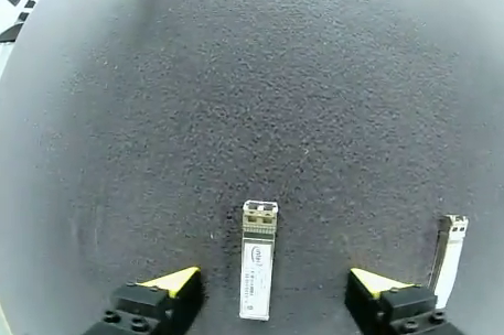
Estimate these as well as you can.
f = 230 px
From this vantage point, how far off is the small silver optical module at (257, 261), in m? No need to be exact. Close to 0.09 meters.
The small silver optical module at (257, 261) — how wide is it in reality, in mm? Maybe 14 millimeters.
